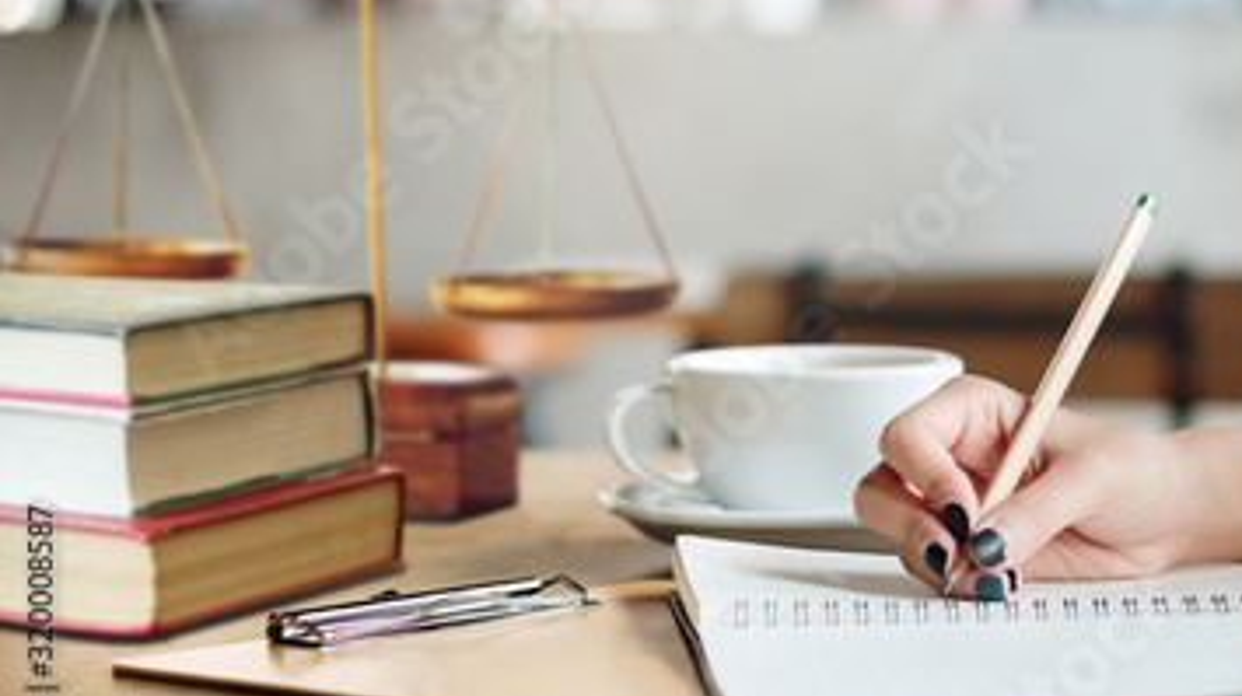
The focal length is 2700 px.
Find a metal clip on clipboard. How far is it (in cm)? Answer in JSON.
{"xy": [425, 610], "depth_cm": 80.1}
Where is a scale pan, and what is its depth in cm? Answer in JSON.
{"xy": [554, 295], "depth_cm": 101.5}
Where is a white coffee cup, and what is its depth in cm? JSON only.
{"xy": [778, 421], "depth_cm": 90.7}
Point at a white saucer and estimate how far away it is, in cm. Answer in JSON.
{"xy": [736, 522], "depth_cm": 89.5}
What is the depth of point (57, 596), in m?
0.82
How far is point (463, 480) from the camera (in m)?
1.01
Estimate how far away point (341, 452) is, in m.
0.90
